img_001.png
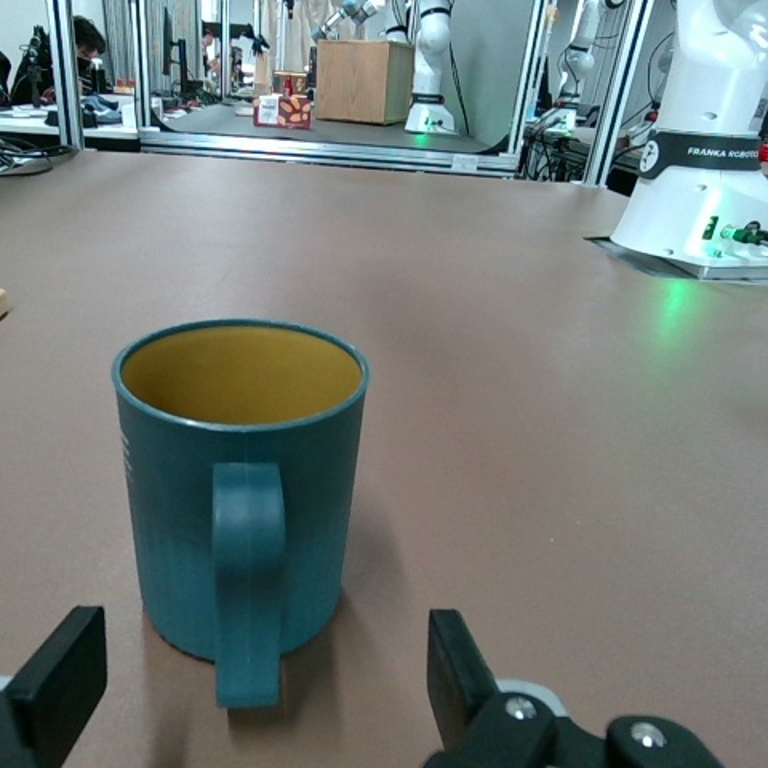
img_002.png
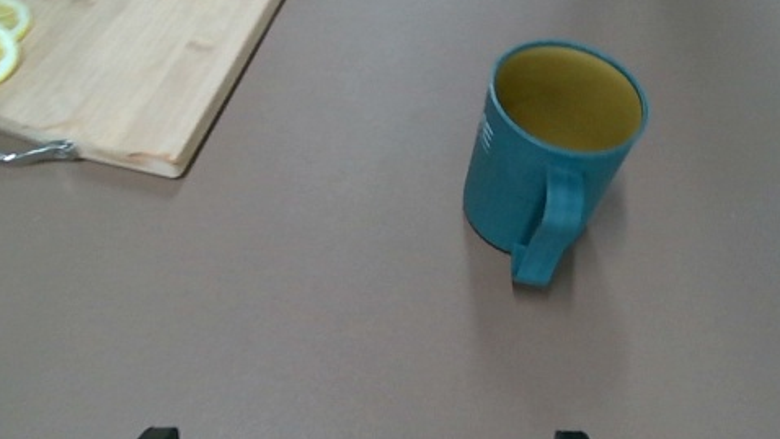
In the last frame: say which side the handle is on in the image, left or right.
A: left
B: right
B

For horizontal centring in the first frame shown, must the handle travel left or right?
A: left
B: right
B

